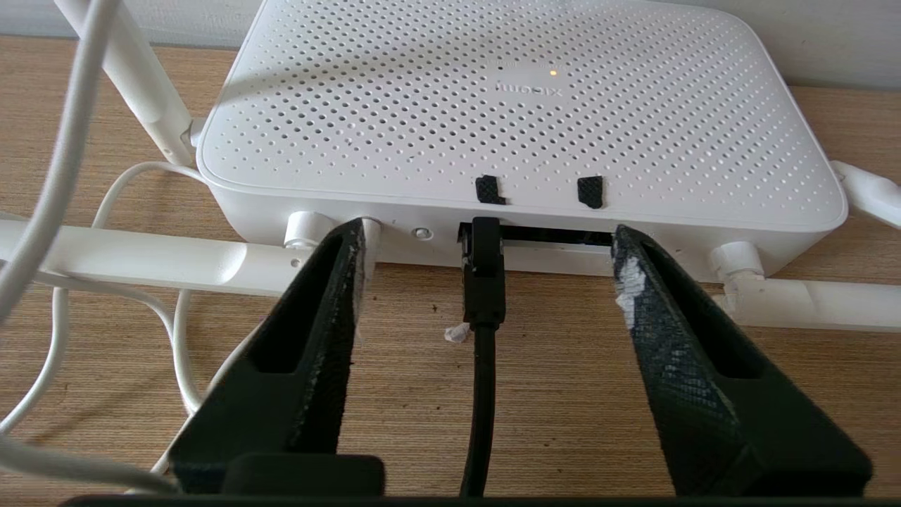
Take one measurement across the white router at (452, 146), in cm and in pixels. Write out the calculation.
Actual size ≈ 23.6 cm
Edge pixels: (145, 127), (868, 173)
Size in the image = √((868 − 145)² + (173 − 127)²) = 724 px
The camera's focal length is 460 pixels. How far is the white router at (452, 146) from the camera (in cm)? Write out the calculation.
Distance from the camera = focal length × actual size / size in the image = 460 × 23.6 / 724 = 15.0 cm
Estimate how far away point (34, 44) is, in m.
0.20
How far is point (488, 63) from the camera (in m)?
0.16
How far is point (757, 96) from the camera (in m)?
0.16
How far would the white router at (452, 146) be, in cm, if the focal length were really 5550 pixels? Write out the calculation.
Distance from the camera = focal length × actual size / size in the image = 5550 × 23.6 / 724 = 180.9 cm
